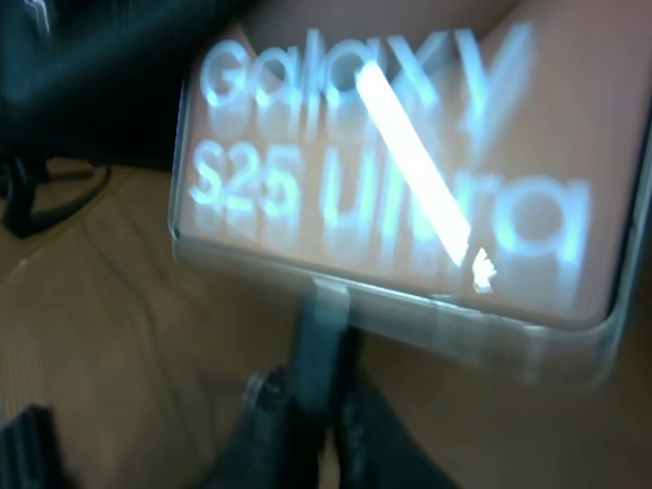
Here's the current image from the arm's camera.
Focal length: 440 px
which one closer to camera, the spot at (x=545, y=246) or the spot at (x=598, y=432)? The spot at (x=545, y=246).
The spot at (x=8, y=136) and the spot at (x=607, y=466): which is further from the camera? The spot at (x=607, y=466).
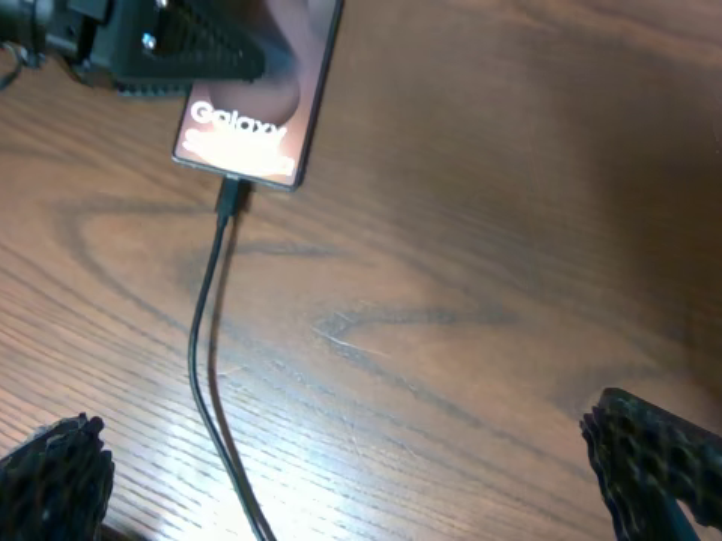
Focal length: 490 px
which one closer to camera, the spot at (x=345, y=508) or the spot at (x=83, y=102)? The spot at (x=345, y=508).
